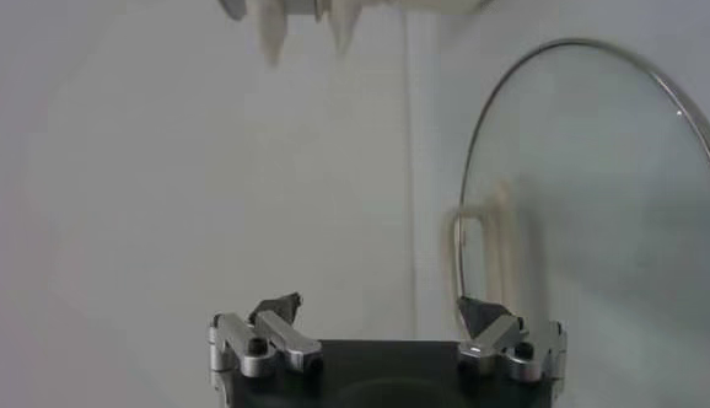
- Estimate the true distance between the point at (506, 0) and the point at (348, 294).
Options: 151.2 centimeters | 46.5 centimeters | 102.1 centimeters | 68.9 centimeters
- 46.5 centimeters
- is the point at (70, 95) further away than 28 centimeters from cam
Options: Yes | No
- Yes
- 60 centimeters — is the point at (471, 119) closer than that to the camera?
Options: No | Yes
- Yes
- I want to know how far the point at (506, 0) is from the camera.
Options: 16.8 centimeters | 30.1 centimeters
- 30.1 centimeters
- what's the real distance the point at (471, 119) to the point at (70, 95)
Options: 60.1 centimeters | 107.1 centimeters | 190.7 centimeters | 339.5 centimeters
- 60.1 centimeters
